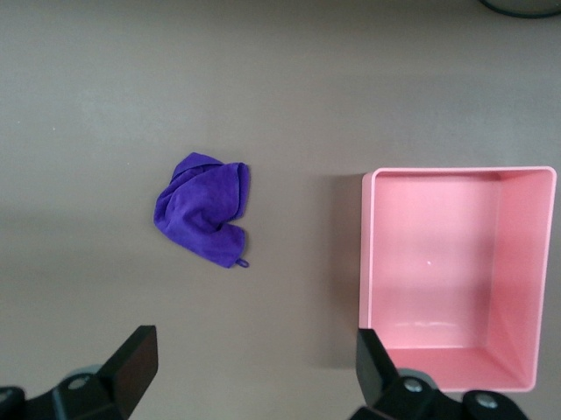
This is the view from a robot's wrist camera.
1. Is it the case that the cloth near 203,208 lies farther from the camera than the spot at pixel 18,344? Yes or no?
No
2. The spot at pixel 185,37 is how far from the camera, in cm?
51.5 cm
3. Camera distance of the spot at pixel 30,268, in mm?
570 mm
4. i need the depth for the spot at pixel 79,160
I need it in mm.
543 mm
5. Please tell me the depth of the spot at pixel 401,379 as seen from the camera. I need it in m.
0.108 m
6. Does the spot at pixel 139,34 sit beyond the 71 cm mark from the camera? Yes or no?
No
